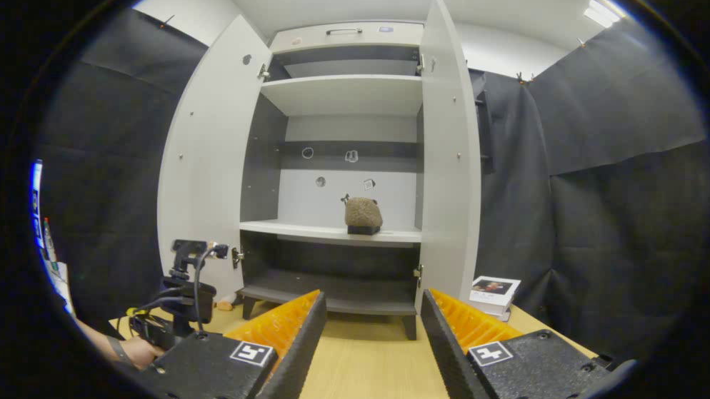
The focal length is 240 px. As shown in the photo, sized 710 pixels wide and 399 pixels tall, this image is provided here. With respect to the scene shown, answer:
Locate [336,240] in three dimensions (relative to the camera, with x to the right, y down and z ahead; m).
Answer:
(-0.062, 0.157, 0.755)

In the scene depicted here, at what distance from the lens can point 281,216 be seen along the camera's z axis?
816 mm

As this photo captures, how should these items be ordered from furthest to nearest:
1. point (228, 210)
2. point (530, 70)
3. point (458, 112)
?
1. point (530, 70)
2. point (228, 210)
3. point (458, 112)

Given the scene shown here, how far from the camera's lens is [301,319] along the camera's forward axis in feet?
0.359

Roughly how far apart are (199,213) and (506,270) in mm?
1291

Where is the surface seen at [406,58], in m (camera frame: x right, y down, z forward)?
(0.153, -0.517, 0.588)

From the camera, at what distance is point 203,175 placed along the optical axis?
398 mm

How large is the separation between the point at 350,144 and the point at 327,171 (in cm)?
13.6

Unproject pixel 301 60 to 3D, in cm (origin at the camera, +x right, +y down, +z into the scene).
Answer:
(-19.4, -53.7, 62.8)

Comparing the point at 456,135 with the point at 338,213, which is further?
the point at 338,213

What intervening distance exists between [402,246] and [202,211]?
589 millimetres

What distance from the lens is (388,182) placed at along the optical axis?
0.769 m

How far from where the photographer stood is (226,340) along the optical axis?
6.9 cm

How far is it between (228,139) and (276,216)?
40.1 centimetres

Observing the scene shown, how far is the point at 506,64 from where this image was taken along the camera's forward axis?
99.1cm

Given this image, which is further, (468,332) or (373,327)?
(373,327)

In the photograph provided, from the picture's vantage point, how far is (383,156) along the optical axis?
0.775 meters

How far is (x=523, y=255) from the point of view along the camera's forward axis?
912 mm

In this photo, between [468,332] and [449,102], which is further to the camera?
[449,102]

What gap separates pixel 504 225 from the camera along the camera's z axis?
0.955 m

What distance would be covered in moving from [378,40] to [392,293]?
0.829m

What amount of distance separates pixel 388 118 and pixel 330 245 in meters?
0.547

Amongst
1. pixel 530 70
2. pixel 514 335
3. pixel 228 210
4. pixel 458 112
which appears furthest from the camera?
pixel 530 70
